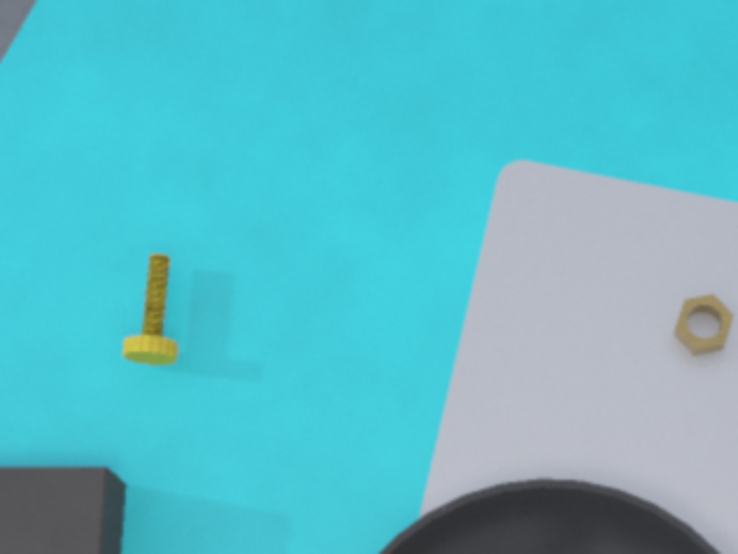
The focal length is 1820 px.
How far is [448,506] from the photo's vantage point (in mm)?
619

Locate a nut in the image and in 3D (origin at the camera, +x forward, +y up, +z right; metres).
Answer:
[708,308], at (0.660, -0.011, 0.125)

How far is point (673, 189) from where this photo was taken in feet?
2.239

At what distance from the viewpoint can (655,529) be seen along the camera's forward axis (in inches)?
24.24

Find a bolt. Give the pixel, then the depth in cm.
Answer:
(152,320), 67.2 cm

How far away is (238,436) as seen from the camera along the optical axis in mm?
668
